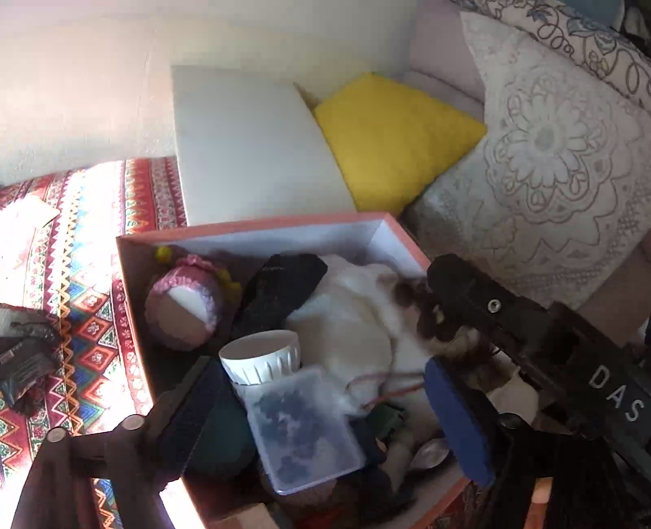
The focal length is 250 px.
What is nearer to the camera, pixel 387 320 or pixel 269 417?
pixel 269 417

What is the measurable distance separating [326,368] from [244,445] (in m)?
0.091

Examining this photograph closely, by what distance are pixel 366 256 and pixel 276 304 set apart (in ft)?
0.694

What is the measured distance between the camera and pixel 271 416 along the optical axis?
0.154 m

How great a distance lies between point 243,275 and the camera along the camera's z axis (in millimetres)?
314

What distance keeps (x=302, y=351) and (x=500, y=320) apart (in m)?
0.155

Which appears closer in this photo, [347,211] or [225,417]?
[225,417]

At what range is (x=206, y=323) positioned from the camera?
20.0 centimetres

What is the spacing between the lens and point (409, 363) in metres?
0.237

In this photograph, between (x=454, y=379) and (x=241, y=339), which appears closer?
(x=454, y=379)

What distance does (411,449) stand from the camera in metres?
0.211

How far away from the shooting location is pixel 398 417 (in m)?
0.222

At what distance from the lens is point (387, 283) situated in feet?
0.997

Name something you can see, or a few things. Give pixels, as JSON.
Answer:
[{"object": "pink box", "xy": [252, 229]}]

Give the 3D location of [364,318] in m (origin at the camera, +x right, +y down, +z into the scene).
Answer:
(0.041, 0.043, 0.242)

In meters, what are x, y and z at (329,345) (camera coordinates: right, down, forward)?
(0.007, 0.062, 0.216)

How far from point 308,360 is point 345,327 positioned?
1.80 inches

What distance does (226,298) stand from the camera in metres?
0.237
